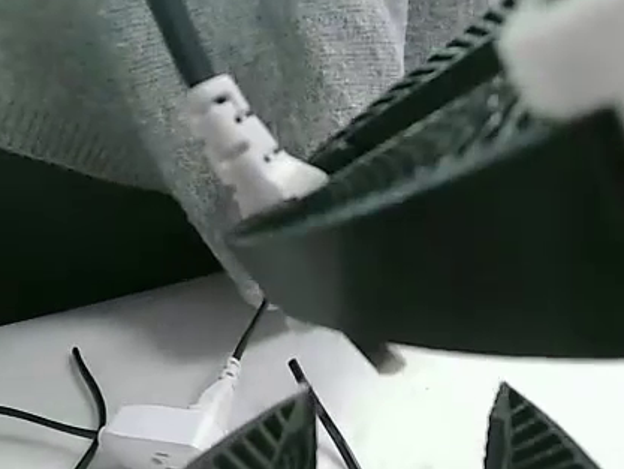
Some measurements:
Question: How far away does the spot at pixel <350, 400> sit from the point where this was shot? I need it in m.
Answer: 0.294 m

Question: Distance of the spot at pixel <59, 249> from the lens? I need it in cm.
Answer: 41.8 cm

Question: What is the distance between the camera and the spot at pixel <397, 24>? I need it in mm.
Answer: 362 mm

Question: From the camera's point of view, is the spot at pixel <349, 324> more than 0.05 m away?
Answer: Yep

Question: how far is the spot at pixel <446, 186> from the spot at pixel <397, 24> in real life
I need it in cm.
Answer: 31.5 cm

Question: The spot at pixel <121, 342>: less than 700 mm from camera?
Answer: Yep

